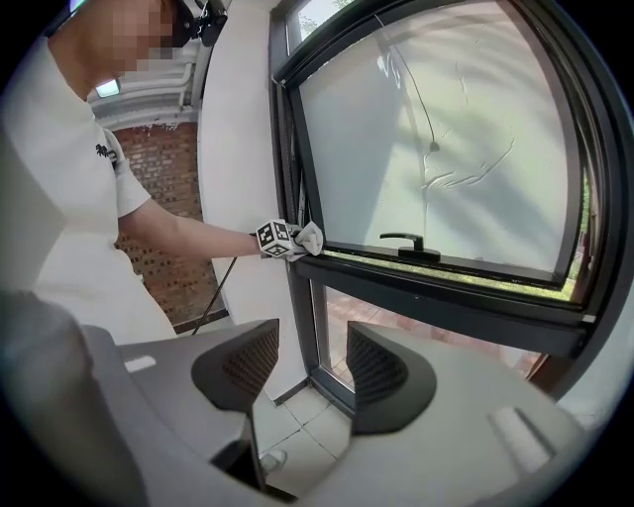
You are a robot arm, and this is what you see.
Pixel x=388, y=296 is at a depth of 313 mm.
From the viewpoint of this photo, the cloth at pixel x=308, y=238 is 463 mm away.
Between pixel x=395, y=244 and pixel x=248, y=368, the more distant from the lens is pixel x=395, y=244.
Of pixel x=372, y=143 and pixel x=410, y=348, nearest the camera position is pixel x=410, y=348.
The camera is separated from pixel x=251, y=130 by 433 mm.
